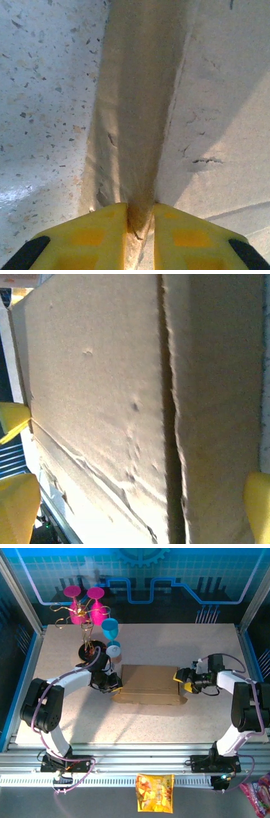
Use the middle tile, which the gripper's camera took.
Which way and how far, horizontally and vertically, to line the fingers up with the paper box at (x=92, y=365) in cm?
Left 2.7 centimeters, up 2.4 centimeters.
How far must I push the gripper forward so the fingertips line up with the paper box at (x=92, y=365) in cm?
Around 6.4 centimeters.
